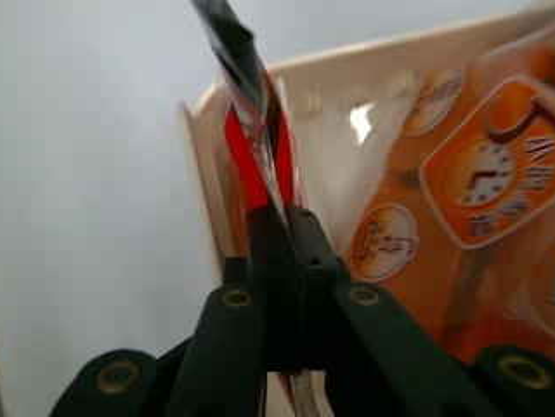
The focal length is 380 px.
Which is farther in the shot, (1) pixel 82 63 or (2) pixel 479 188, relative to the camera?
(1) pixel 82 63

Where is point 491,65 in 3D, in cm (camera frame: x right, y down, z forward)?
(8.2, -5.5, 15.1)

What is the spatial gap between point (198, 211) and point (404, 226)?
0.10m

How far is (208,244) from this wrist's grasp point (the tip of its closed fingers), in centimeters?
9.0

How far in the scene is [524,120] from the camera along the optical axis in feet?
0.43

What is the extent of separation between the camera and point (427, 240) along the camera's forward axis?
0.15 m

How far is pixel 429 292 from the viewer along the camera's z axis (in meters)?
0.14

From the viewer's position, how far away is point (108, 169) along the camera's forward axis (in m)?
0.20

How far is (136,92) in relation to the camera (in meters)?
0.20

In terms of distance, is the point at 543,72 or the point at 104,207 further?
the point at 104,207

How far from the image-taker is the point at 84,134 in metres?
0.20

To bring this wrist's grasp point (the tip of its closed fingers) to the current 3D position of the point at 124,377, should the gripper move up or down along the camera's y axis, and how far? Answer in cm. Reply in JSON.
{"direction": "down", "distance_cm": 1.8}

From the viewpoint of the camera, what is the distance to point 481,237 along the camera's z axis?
130mm

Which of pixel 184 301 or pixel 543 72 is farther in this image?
pixel 184 301

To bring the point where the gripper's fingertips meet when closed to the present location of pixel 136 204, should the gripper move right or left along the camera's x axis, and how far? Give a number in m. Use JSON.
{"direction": "left", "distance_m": 0.075}

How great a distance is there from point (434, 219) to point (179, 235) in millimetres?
124

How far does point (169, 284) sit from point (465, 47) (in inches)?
7.27

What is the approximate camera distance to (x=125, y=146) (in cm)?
19.7

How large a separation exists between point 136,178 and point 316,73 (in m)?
0.11

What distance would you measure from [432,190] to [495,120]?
32 mm

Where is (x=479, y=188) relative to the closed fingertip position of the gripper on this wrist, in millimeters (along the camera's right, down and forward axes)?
(70, -13, 24)

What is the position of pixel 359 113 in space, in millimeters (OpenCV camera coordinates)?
(45, -52, 211)

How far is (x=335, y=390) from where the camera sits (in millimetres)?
71

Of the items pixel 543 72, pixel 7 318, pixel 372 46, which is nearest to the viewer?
pixel 543 72

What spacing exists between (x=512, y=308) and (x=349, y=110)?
0.13 meters

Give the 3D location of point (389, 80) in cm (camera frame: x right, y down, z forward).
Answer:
(5.6, -6.4, 19.4)

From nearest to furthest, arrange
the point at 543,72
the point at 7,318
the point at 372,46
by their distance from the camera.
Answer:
the point at 543,72 < the point at 372,46 < the point at 7,318
